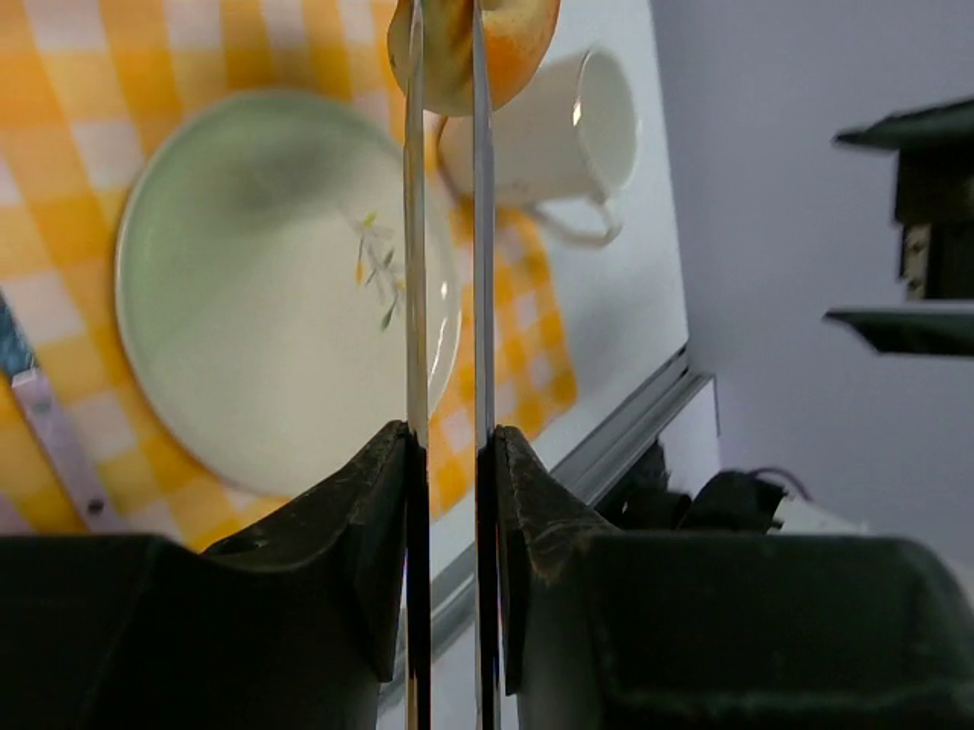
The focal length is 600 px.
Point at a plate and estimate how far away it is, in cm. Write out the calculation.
Position in the image: (262, 274)
Opposite edges: (257, 93), (263, 493)
Apparent size = sqrt((263 - 257)^2 + (493 - 93)^2) = 400 px
Actual size: about 19.6 cm
Depth = focal length * actual size / apparent size = 600 * 19.6 / 400 = 29.4 cm
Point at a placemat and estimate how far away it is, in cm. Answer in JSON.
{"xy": [102, 76], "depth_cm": 24.1}
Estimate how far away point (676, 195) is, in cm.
75.8
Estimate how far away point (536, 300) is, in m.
0.48
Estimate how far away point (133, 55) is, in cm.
24.8
